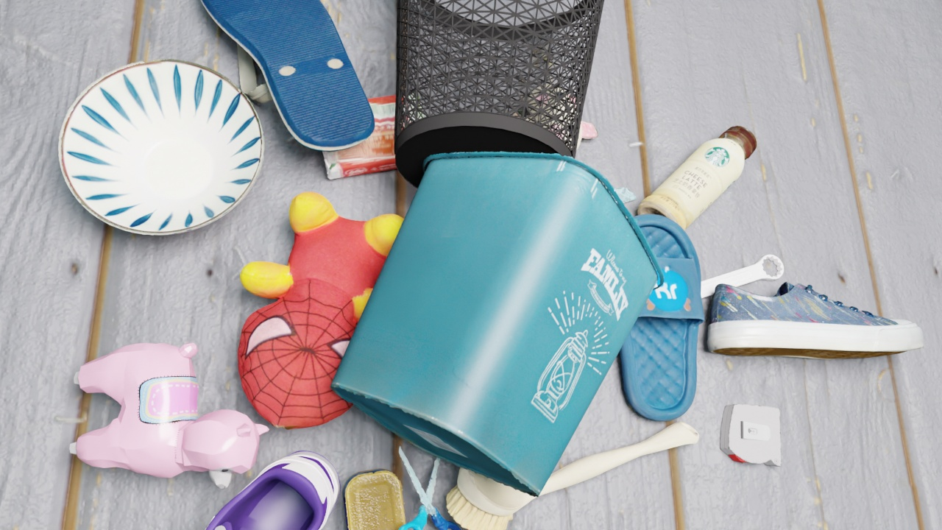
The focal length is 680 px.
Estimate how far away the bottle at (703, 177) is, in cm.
76.0
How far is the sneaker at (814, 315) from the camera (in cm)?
72.1
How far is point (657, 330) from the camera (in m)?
0.66
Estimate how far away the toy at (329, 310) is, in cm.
62.2
